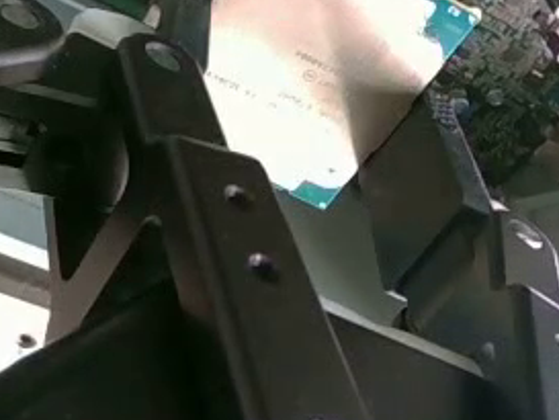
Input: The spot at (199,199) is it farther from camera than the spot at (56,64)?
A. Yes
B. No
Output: B
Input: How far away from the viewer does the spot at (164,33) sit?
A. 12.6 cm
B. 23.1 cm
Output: A
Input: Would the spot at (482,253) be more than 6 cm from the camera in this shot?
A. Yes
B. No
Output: A
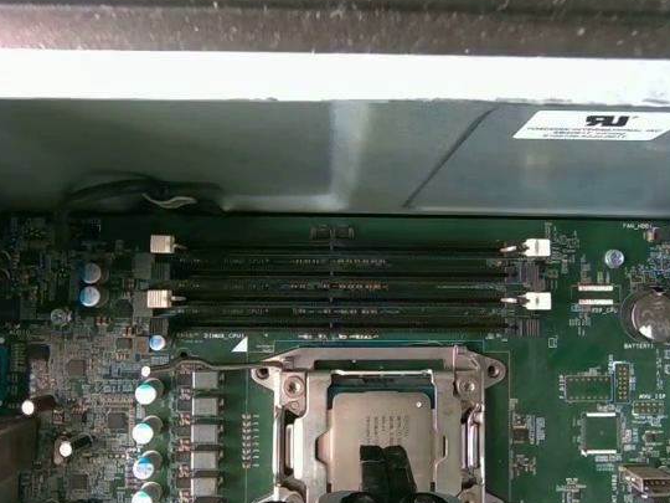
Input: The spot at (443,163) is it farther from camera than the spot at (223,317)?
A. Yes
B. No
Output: B
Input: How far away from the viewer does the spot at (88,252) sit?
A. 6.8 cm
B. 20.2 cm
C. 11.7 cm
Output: B
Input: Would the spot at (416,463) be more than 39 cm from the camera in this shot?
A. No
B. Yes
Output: A
